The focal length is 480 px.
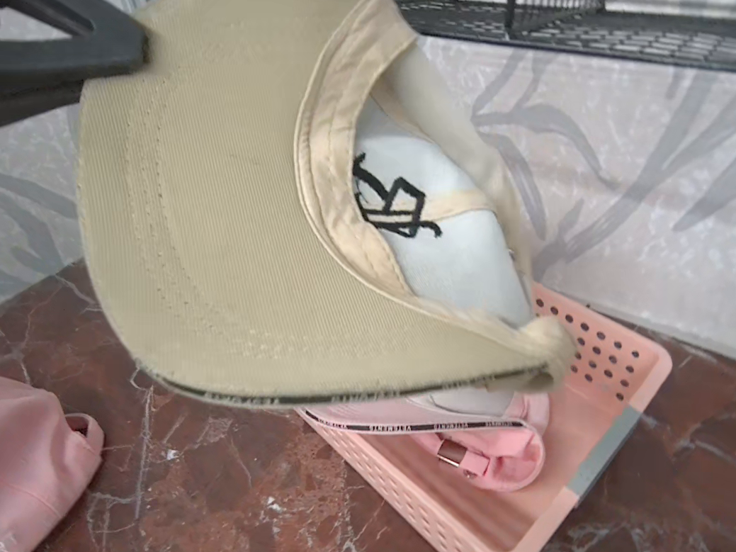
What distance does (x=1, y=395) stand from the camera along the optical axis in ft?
1.291

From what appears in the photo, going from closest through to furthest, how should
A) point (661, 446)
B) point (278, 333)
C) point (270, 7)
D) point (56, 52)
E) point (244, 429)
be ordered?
point (278, 333), point (56, 52), point (270, 7), point (661, 446), point (244, 429)

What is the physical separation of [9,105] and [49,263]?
0.632m

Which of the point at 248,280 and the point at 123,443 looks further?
the point at 123,443

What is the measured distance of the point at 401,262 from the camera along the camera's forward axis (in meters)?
0.199

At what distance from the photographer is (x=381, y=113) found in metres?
0.240

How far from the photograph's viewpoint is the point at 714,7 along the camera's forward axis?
14.10 inches

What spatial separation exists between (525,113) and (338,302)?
1.309 feet

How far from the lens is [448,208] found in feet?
0.699

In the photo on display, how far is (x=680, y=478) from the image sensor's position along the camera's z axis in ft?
1.127

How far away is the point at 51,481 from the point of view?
0.385m

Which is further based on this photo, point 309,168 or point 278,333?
point 309,168

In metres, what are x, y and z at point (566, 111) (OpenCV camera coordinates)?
(0.195, -0.147, 0.468)

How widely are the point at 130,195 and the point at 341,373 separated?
107 mm

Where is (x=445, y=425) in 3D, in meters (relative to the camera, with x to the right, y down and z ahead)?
(0.051, 0.091, 0.298)

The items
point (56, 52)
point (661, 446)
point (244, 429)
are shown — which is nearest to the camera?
point (56, 52)

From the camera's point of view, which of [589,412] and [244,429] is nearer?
[589,412]

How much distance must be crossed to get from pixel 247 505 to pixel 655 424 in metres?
0.352

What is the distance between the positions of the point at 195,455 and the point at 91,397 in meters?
0.147

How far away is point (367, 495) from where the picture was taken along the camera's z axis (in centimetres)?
37.2

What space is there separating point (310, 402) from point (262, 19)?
0.494 ft

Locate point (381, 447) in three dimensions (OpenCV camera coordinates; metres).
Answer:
(0.013, 0.138, 0.398)

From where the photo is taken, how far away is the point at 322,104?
0.213 meters
